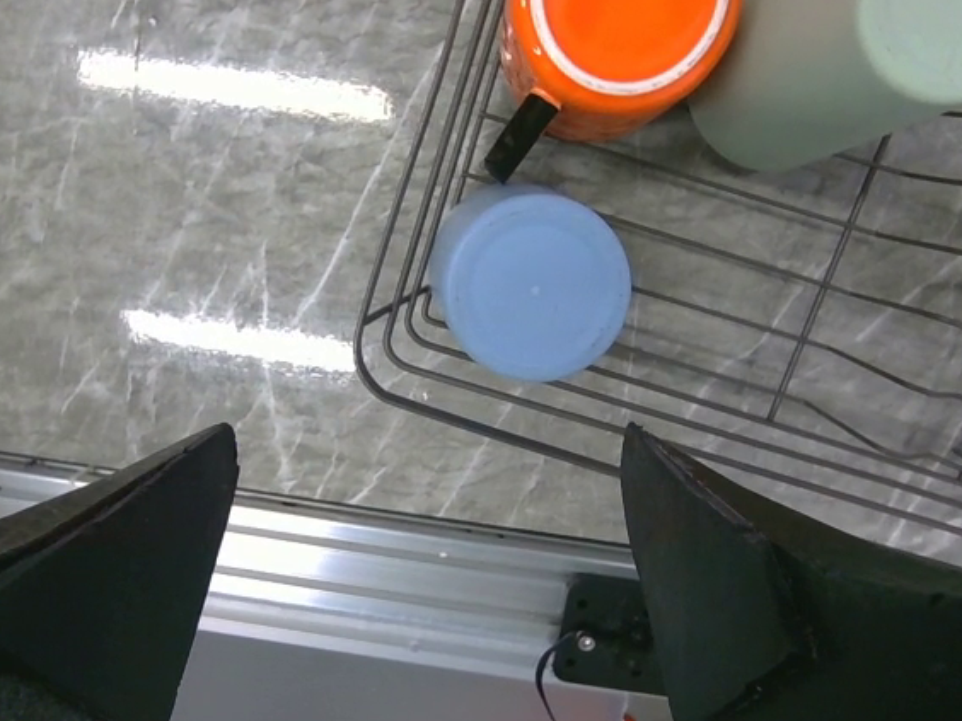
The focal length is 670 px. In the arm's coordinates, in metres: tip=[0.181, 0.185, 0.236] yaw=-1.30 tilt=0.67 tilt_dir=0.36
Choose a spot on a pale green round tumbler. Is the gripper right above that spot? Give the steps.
Pale green round tumbler: at (853, 48)
Spot straight below the gripper: (472, 310)
Gap right in the image: about 0.120 m
Gap up in the image: about 0.100 m
Image right, in the arm's axes = (cos(yaw), sin(yaw)) = (cos(-1.30), sin(-1.30)) = (0.267, -0.964)
Image up, in the arm's axes = (-sin(yaw), cos(yaw)) = (0.964, 0.267)
Move = gap right * image right + gap up * image up = 0.120 * (0.267, -0.964) + 0.100 * (0.964, 0.267) = (0.128, -0.089) m
Target = tip + move = (0.181, 0.185) + (0.128, -0.089) = (0.309, 0.096) m
Length of the move = sqrt(0.128^2 + (-0.089)^2) = 0.156 m
Lined up (within 0.02 m)? 0.156 >= 0.02, so no
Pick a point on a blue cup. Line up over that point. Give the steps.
Blue cup: at (531, 278)
Spot straight below the gripper: (472, 310)
Gap right in the image: about 0.025 m
Gap up in the image: about 0.031 m
Image right, in the arm's axes = (cos(yaw), sin(yaw)) = (cos(-1.30), sin(-1.30)) = (0.267, -0.964)
Image up, in the arm's axes = (-sin(yaw), cos(yaw)) = (0.964, 0.267)
Move = gap right * image right + gap up * image up = 0.025 * (0.267, -0.964) + 0.031 * (0.964, 0.267) = (0.037, -0.016) m
Target = tip + move = (0.181, 0.185) + (0.037, -0.016) = (0.218, 0.169) m
Length of the move = sqrt(0.037^2 + (-0.016)^2) = 0.040 m
Already lined up (within 0.02 m)? 0.040 >= 0.02, so no
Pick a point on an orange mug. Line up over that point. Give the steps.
Orange mug: at (611, 36)
Spot straight below the gripper: (472, 310)
Gap right in the image: about 0.053 m
Gap up in the image: about 0.114 m
Image right, in the arm's axes = (cos(yaw), sin(yaw)) = (cos(-1.30), sin(-1.30)) = (0.267, -0.964)
Image up, in the arm's axes = (-sin(yaw), cos(yaw)) = (0.964, 0.267)
Move = gap right * image right + gap up * image up = 0.053 * (0.267, -0.964) + 0.114 * (0.964, 0.267) = (0.124, -0.021) m
Target = tip + move = (0.181, 0.185) + (0.124, -0.021) = (0.305, 0.164) m
Length of the move = sqrt(0.124^2 + (-0.021)^2) = 0.126 m
Already lined up (within 0.02 m)? 0.126 >= 0.02, so no
